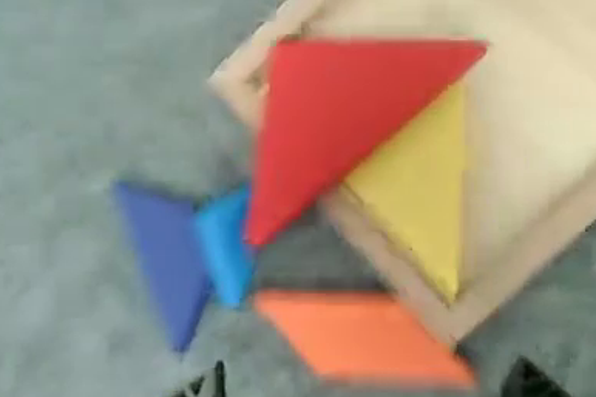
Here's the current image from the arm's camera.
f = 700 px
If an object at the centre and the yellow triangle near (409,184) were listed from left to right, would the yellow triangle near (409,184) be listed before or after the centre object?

after

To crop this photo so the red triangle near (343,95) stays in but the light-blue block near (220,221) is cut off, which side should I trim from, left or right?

left

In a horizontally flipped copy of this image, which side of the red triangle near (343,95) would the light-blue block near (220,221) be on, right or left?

right

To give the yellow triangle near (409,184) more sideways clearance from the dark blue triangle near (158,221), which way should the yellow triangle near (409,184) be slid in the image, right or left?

right

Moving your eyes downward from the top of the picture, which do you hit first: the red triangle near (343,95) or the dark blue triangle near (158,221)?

the red triangle

